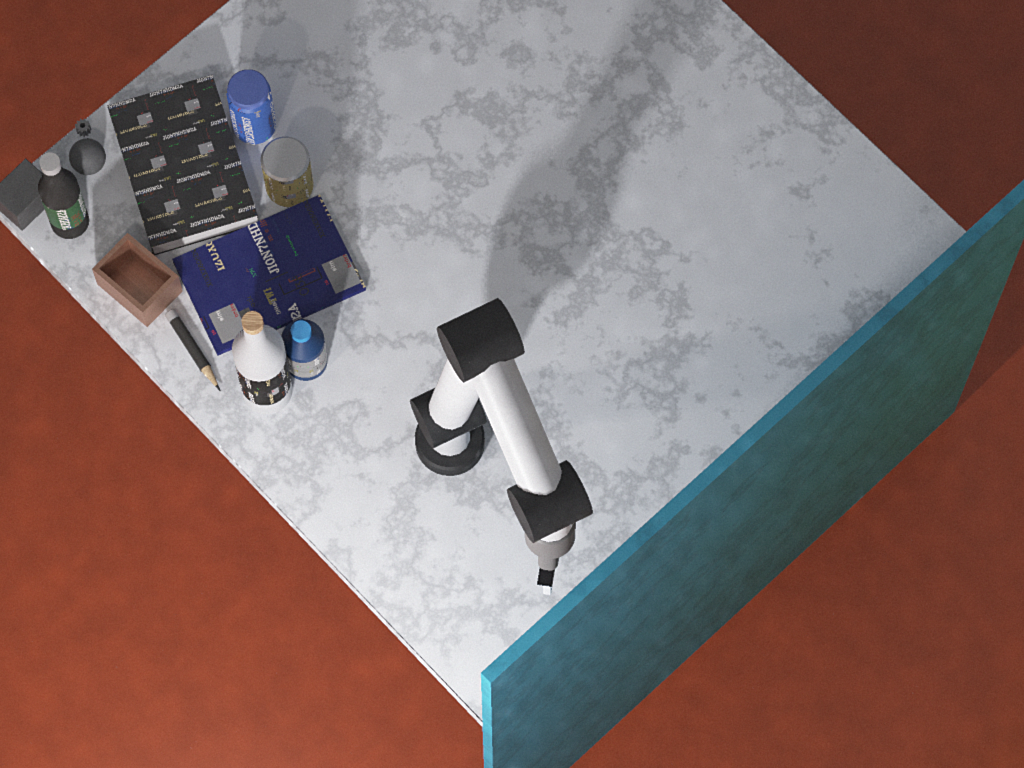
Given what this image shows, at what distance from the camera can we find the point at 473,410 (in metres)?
4.70

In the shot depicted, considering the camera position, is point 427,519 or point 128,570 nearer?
point 427,519

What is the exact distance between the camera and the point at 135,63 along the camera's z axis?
5.84 metres

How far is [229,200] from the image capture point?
16.297 feet

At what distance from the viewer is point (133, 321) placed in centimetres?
494.0

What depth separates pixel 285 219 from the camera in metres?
4.98

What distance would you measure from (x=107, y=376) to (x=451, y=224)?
3.035 feet

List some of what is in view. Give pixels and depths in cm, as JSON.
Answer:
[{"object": "jar", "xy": [251, 106], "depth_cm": 490.3}, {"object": "book", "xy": [269, 272], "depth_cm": 495.2}]

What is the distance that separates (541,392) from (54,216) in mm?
780

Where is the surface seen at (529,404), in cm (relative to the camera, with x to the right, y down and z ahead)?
(2.2, 2.6, 417.0)

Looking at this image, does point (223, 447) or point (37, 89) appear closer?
point (223, 447)

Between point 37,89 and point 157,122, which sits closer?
point 157,122

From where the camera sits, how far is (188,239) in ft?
16.29

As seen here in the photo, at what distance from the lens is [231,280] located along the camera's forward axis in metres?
4.95

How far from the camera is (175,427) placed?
561.8cm

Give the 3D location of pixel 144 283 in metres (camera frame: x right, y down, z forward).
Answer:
(-0.560, -0.153, 4.957)

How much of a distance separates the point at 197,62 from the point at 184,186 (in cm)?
22.7

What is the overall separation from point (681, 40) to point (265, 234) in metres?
0.72
